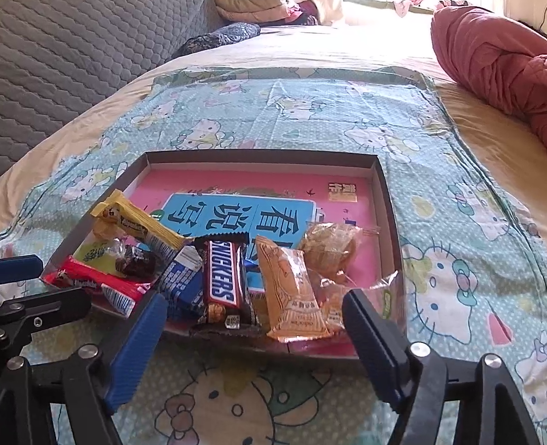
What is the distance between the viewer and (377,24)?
81.31 inches

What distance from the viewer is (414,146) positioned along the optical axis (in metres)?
0.37

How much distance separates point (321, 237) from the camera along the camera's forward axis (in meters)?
0.21

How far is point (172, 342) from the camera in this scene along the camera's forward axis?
182mm

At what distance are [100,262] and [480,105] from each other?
799mm

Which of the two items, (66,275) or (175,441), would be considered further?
(66,275)

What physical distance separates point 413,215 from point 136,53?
1.07 meters

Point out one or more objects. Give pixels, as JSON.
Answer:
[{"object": "red quilt", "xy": [540, 84]}]

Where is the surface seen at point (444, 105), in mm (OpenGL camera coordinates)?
(374, 249, -478)

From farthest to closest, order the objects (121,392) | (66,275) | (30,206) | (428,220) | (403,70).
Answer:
(403,70) > (30,206) > (428,220) > (66,275) > (121,392)

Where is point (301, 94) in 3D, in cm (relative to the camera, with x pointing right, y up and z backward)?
(5.9, 25.8, -51.8)

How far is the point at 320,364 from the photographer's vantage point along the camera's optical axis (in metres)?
0.15

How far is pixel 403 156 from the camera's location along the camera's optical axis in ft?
1.14

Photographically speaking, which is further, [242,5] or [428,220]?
[242,5]

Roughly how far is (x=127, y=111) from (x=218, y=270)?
55.0 centimetres

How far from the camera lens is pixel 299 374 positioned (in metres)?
0.17

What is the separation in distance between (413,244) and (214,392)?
0.21 metres

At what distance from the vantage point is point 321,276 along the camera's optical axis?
191 millimetres
